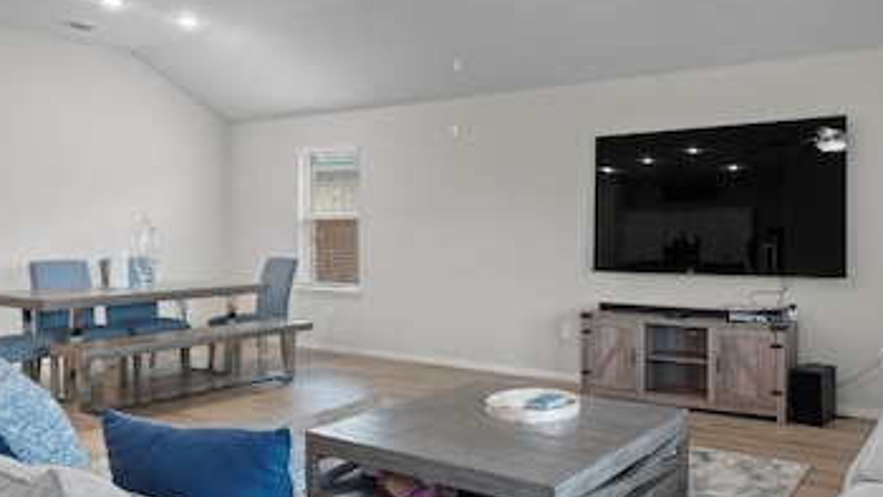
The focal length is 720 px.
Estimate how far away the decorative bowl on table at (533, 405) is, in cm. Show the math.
Edges: (485, 405), (581, 405)
Actual size ≈ 37.2 cm
Apparent size = 581 - 485 = 96 px
Depth = focal length · actual size / apparent size = 720 · 37.2 / 96 = 279.0 cm
